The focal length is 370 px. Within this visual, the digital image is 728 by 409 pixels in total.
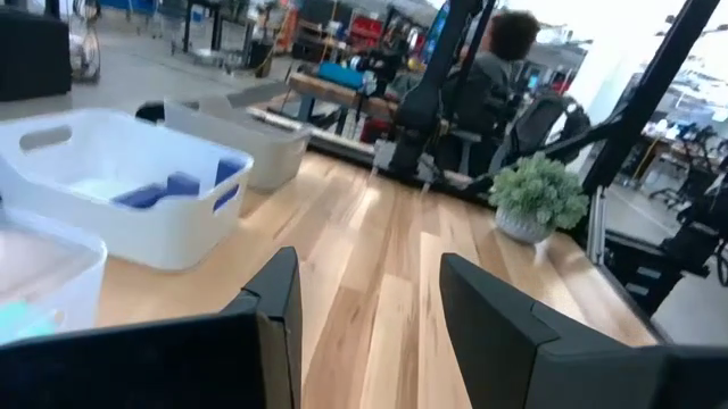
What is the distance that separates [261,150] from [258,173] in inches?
1.41

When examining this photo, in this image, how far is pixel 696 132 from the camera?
3760 millimetres

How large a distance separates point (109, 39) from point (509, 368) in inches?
270.75

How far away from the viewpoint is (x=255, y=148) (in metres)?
0.503

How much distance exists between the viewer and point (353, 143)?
86.2 cm

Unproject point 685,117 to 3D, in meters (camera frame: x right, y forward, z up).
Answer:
(3.314, 3.786, 0.939)

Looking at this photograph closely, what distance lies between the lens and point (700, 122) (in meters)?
3.727

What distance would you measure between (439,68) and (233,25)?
5206mm

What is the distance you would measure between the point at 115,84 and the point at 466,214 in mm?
4174

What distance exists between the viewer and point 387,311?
37.2cm

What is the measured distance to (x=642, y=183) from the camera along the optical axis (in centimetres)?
409.6

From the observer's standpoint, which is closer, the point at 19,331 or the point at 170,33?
the point at 19,331

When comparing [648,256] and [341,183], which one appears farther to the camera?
[648,256]

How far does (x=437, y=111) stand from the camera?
0.684 m

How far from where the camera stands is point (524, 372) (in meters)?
0.061

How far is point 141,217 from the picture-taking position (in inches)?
11.90

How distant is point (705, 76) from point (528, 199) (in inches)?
180.58

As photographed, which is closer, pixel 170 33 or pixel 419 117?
pixel 419 117

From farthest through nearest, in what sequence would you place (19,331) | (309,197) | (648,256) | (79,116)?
1. (648,256)
2. (309,197)
3. (79,116)
4. (19,331)

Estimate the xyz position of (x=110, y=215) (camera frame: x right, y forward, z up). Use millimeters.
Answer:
(-214, 305, -6)

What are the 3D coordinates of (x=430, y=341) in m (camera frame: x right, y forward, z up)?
(0.061, 0.350, -0.128)

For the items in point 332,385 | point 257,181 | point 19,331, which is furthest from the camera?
point 257,181

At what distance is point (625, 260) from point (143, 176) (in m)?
0.867
